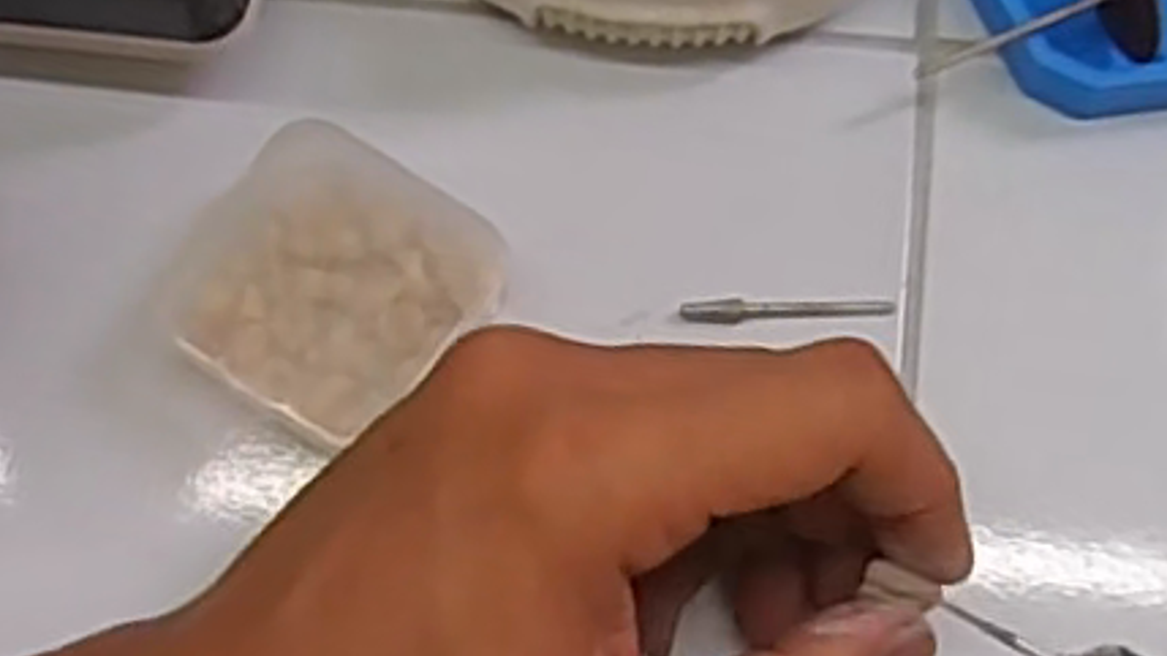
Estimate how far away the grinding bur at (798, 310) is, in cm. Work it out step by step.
Edges: (675, 311), (896, 311)
Real span ≈ 4.5 cm
Apparent span = 896 − 675 = 221 px
Focal length ≈ 1510 px
Distance from the camera = focal length × real span / apparent span = 1510 × 4.5 / 221 = 30.7 cm
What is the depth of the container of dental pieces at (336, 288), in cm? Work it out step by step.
Edges: (213, 204), (436, 363)
Real span ≈ 5.5 cm
Apparent span = √((436 − 213)² + (363 − 204)²) = 274 px
Distance from the camera = focal length × real span / apparent span = 1510 × 5.5 / 274 = 30.3 cm
